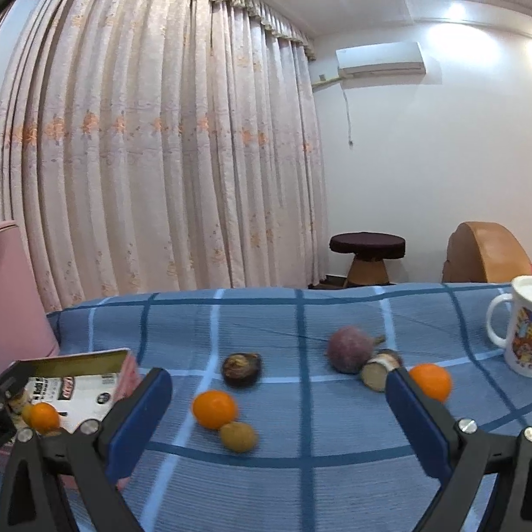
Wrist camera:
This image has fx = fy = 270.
Given that the purple fruit located at column 350, row 349 won't move, must the dark fruit located at column 241, row 369 go left or right to reach it?
A. right
B. left
-> A
Which way must the small brown fruit located at column 238, row 436 move to reach the purple fruit located at column 350, row 349, left or right?
A. right
B. left
-> A
From what you can see, is the dark fruit located at column 241, row 369 too wide to fit between fingers opened to 9 cm?
A. Yes
B. No
-> B
